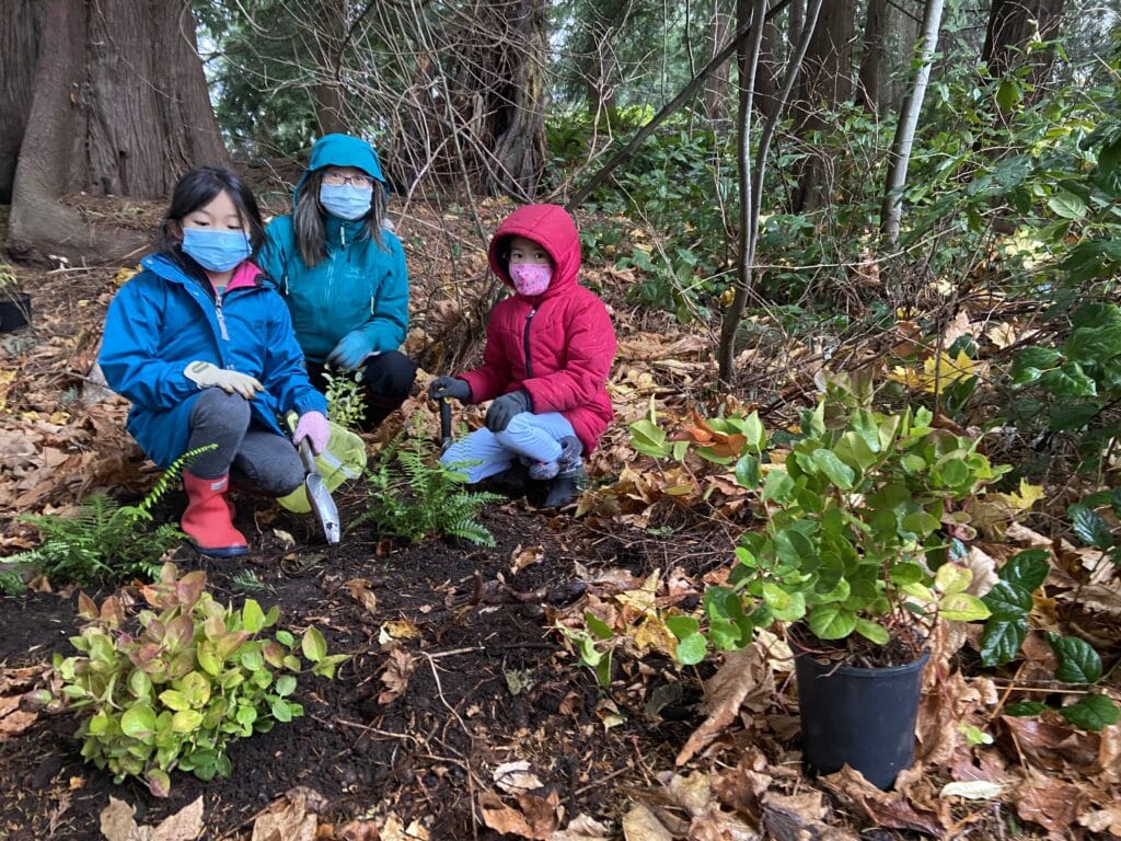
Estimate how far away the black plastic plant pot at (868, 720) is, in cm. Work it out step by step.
Opposite edges: (884, 666), (884, 790)
Physical span ≈ 26.0 cm
Apparent span = 790 - 666 = 124 px
Focal length ≈ 820 px
Distance = focal length · physical span / apparent span = 820 · 26.0 / 124 = 171.9 cm
